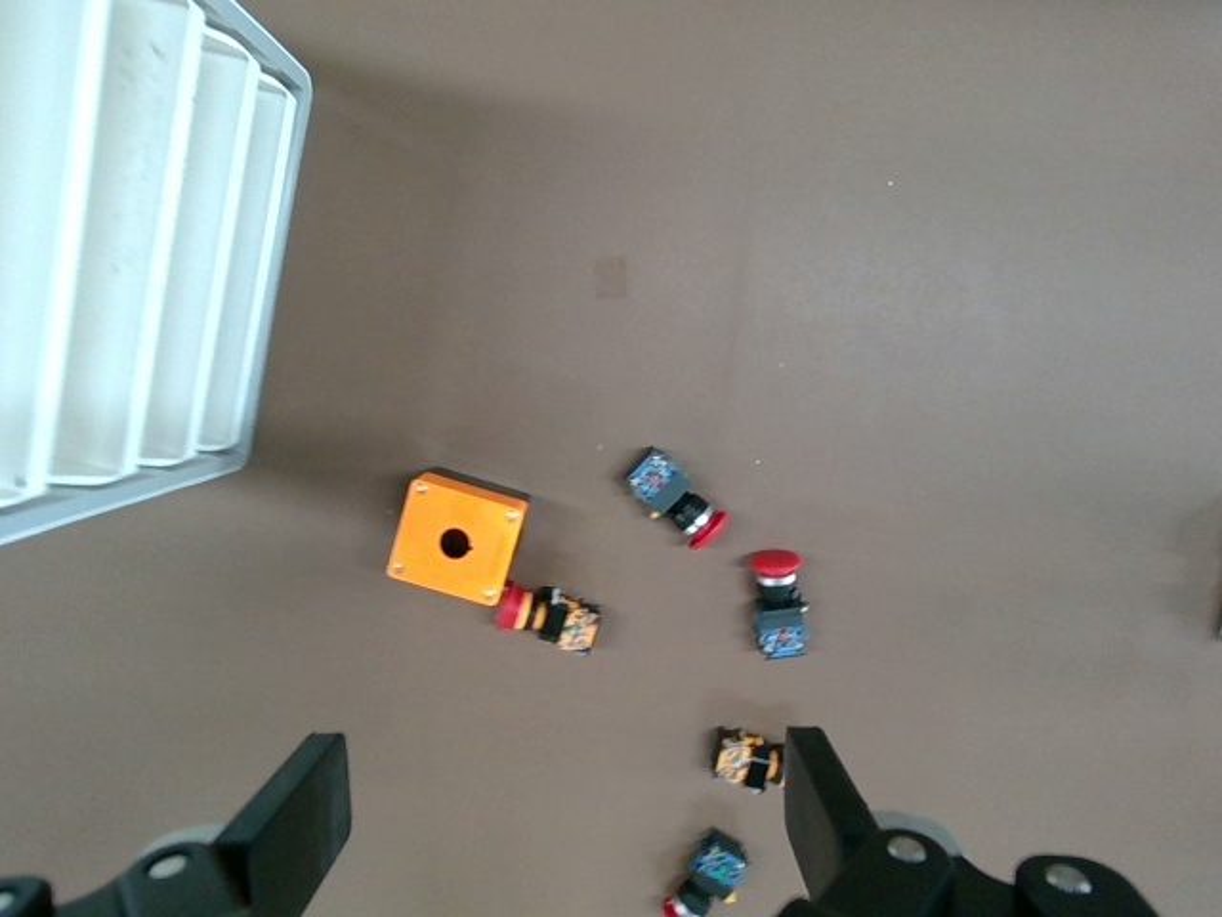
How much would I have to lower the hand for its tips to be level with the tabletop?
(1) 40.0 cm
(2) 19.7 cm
1
